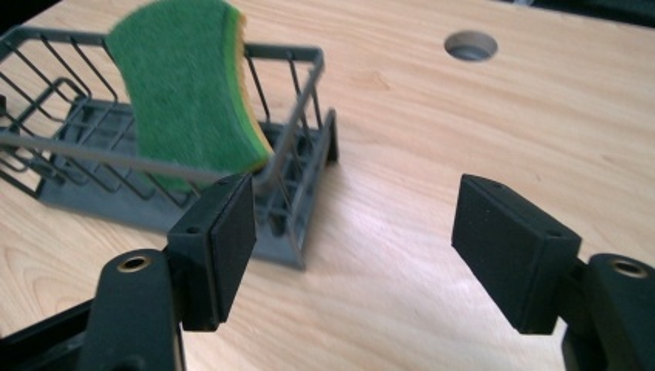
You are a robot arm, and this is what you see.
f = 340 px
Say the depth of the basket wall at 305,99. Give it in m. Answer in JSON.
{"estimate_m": 0.171}
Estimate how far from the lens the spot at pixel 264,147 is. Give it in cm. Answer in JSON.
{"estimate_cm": 18.0}
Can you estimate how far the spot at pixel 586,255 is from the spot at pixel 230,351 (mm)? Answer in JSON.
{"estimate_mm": 226}
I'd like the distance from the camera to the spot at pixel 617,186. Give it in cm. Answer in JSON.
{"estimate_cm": 23.1}
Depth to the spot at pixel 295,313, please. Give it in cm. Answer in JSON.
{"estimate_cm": 20.8}
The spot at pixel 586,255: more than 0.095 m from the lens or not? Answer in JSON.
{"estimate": true}
